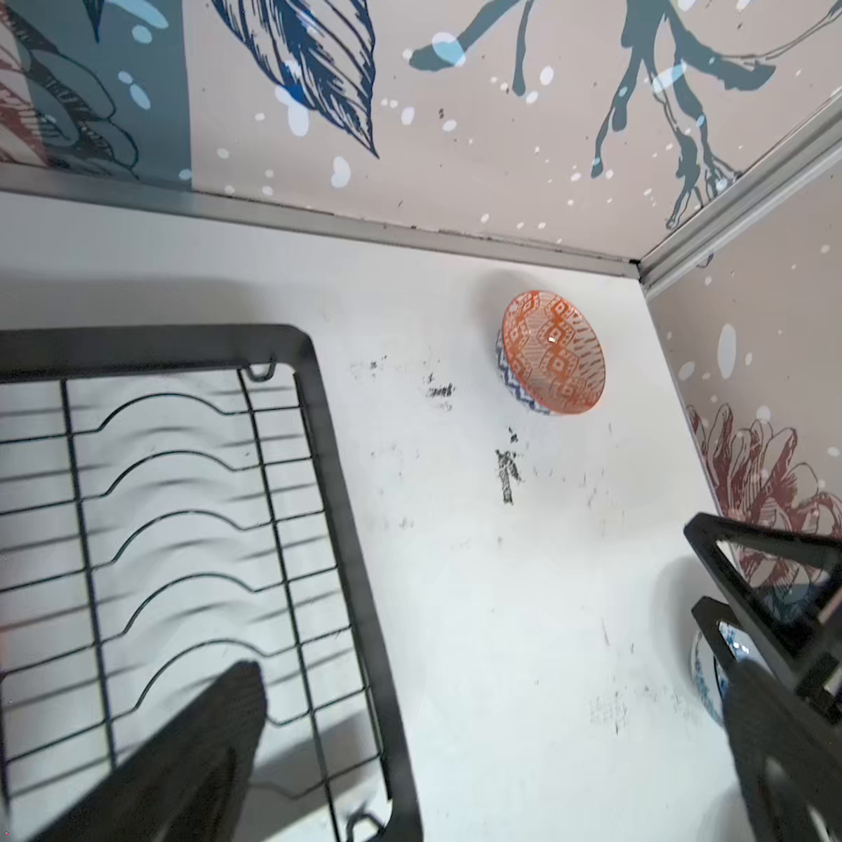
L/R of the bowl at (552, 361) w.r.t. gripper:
right
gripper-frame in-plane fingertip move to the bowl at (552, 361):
right 6.9 cm; down 8.8 cm
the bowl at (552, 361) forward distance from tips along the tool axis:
39.5 cm
